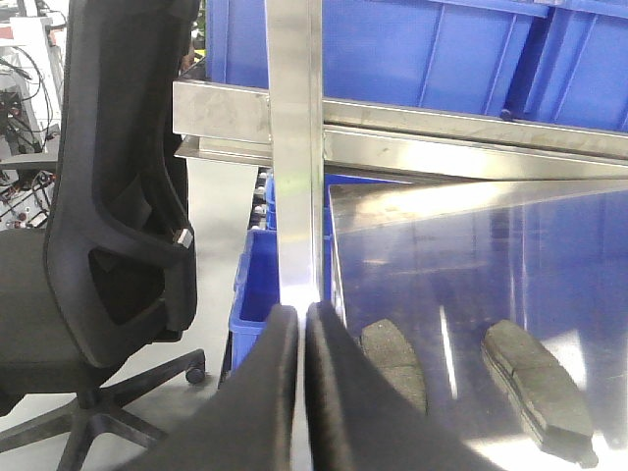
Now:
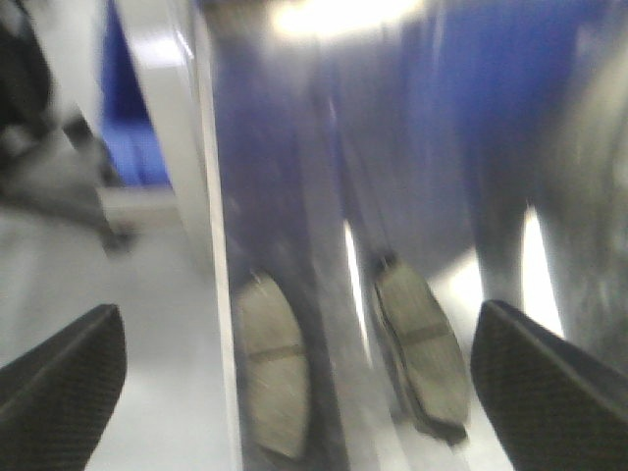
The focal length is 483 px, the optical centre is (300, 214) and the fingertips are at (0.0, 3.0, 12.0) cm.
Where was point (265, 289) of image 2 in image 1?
[383, 325]
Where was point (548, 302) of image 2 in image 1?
out of view
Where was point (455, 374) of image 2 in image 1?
[571, 396]
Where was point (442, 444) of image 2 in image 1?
[569, 461]
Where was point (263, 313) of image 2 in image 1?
[382, 339]
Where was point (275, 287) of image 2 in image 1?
[392, 325]
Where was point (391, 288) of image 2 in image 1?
[496, 336]
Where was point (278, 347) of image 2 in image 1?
[397, 362]
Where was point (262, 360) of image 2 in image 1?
[384, 370]
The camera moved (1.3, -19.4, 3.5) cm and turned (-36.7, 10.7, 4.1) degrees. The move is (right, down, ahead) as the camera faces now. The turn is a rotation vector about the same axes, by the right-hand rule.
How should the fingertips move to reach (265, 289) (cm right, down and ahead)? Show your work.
Match in image 1: (383, 325)
Lens distortion: small
Without the rotation = (383, 325) rotated by (36.7, -10.7, -4.1) degrees = (287, -2)
Parallax in y = -2 − 289 = -291 px
Pixels from centre = -2 − 214 = -216 px
Depth = (focal length × move down − pixels from centre × move ahead) / parallax = (483 × (-19.4) − (-216) × 3.5) / (-291) = (-9370.2 − (-756)) / (-291) = -8614.2 / (-291) = 29.6 cm
Right of the camera = (x − centre x) × depth / focal length = (265 − 300) × 29.6 / 483 = -2.1 cm
Down from the camera = (y − centre y) × depth / focal length = (289 − 214) × 29.6 / 483 = 4.6 cm
From the fingertips = (right, down, depth) − fingertips = (-2.1, 4.6, 29.6) − (0.0, 3.0, 12.0) = (-2.1, 1.6, 17.6) cm
Between the fingers? no
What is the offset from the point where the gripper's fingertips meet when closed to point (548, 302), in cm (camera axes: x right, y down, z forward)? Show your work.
Match in image 1: out of view, so can't triangulate
Estimated depth ≈ 31.6 cm
Right of the camera ≈ 16.0 cm
Down from the camera ≈ 5.7 cm
From the fingertips = (right, down, depth) − fingertips = (16.0, 5.7, 31.6) − (0.0, 3.0, 12.0) = (16.0, 2.7, 19.6) cm
Between the fingers? no
